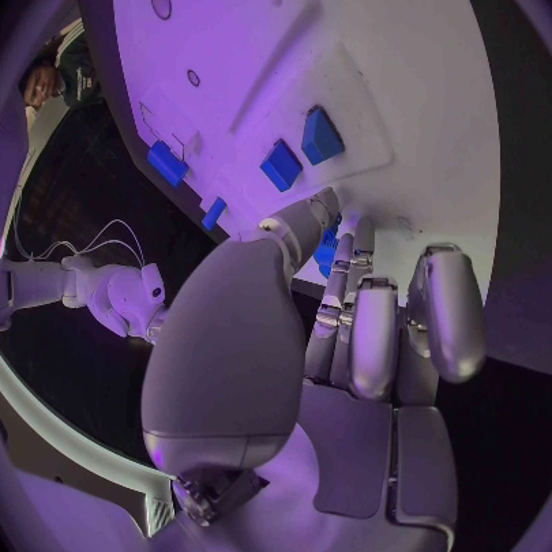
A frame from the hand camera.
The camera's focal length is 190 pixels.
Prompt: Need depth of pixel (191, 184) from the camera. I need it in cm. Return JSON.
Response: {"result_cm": 30.5}

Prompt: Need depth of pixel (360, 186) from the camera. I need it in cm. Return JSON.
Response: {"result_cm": 10.6}

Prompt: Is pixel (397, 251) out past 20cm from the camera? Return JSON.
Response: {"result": false}

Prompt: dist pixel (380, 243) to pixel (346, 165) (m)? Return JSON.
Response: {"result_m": 0.066}

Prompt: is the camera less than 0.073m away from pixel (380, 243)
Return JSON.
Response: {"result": false}

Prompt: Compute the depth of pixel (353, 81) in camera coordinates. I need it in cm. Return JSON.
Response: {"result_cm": 5.9}

